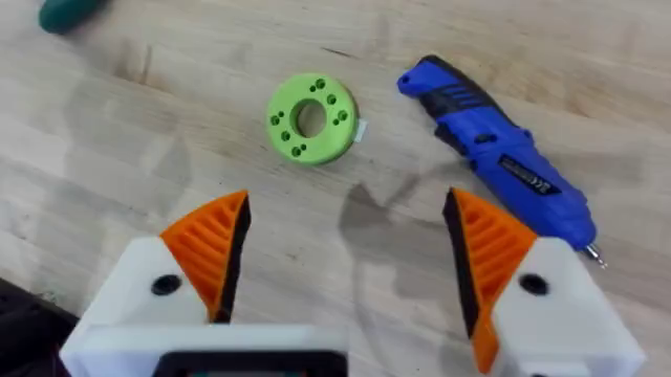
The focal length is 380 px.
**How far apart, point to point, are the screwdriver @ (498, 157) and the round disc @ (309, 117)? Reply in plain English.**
Measured in 3D, the distance from the screwdriver to the round disc is 18.3 centimetres.

